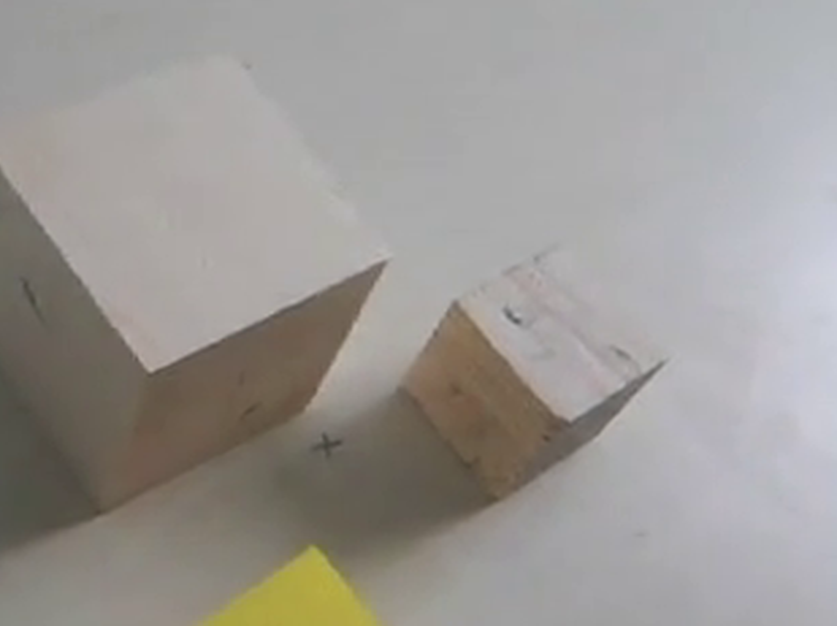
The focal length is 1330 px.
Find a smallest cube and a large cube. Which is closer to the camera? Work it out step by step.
Smallest cube: pixel (518, 378), depth: about 38.3 cm
Large cube: pixel (169, 269), depth: about 33.0 cm
Depths: 33.0 < 38.3
Closer: large cube
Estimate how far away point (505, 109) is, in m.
0.512
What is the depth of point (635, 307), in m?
0.477
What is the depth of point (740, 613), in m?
0.422
